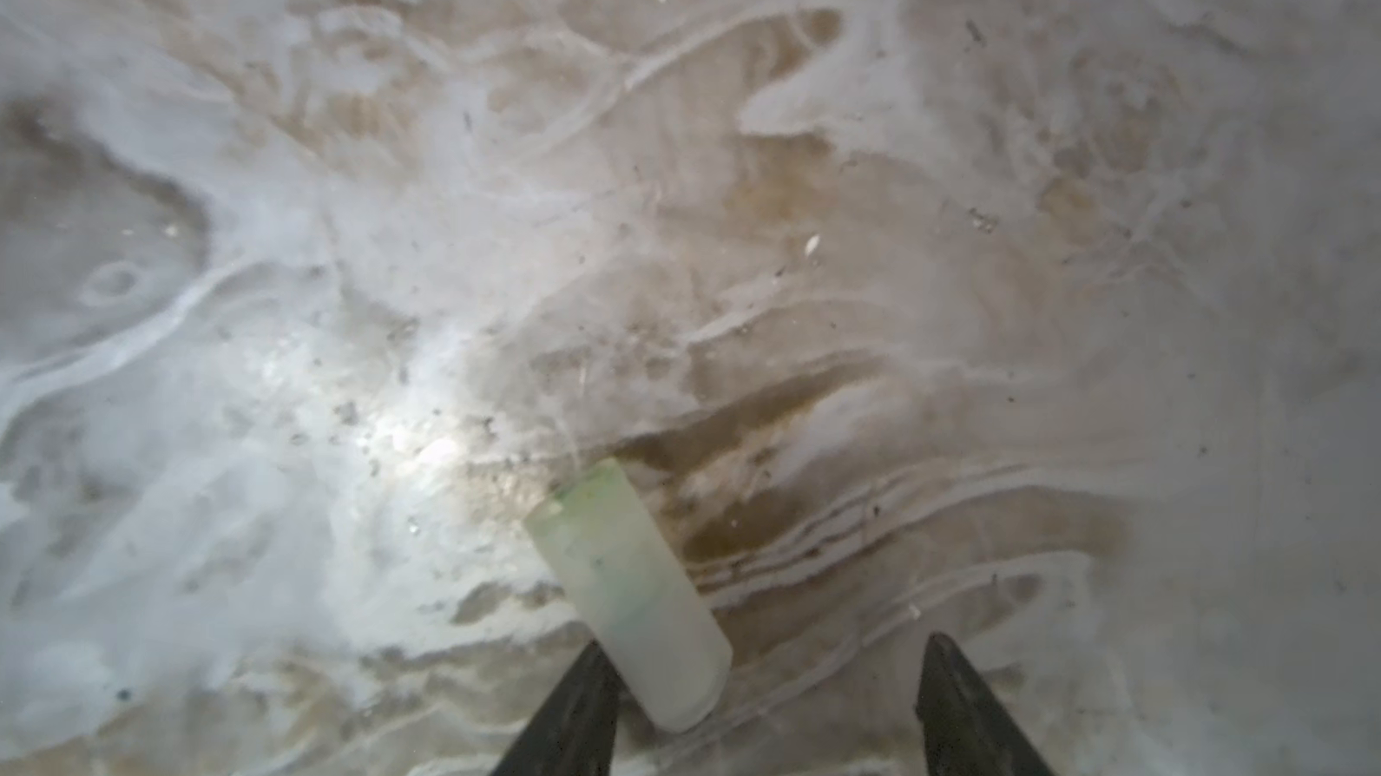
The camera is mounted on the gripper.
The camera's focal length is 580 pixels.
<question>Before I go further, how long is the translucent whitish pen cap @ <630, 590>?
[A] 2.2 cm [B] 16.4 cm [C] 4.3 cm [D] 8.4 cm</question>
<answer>[C] 4.3 cm</answer>
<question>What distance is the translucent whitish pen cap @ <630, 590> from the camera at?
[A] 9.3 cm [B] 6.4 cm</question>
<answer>[A] 9.3 cm</answer>
